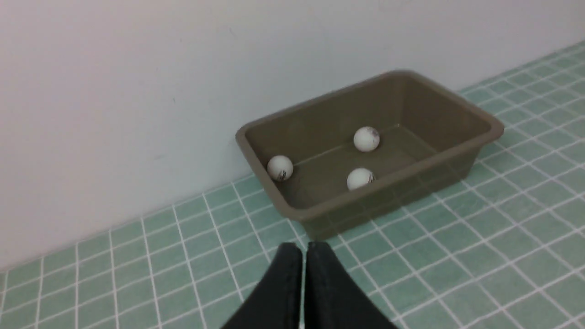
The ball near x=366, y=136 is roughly 4.0 centimetres across.
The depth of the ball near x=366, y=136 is 64.0 centimetres.
